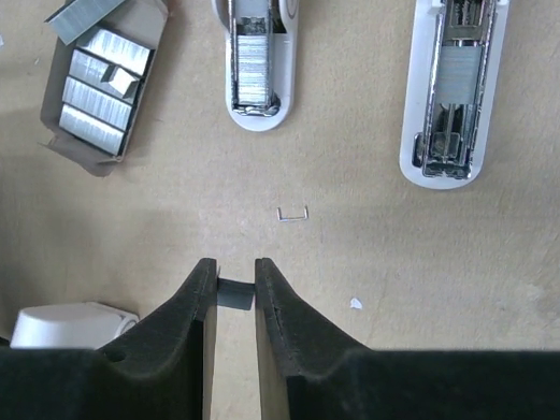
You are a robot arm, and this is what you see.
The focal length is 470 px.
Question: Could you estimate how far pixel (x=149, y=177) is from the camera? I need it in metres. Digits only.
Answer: 0.220

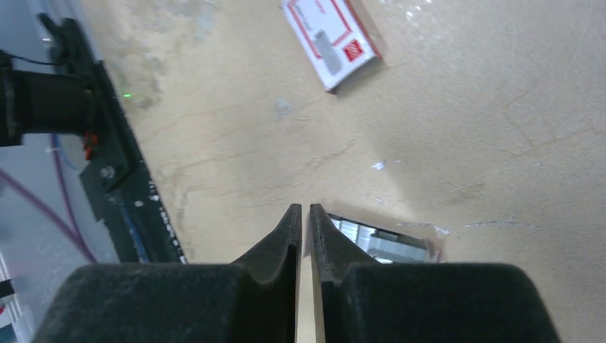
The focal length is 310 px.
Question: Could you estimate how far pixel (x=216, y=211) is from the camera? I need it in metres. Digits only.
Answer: 0.284

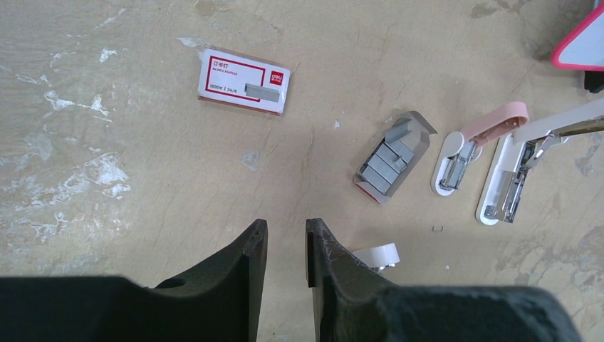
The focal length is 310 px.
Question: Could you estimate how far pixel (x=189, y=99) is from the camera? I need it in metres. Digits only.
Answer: 0.246

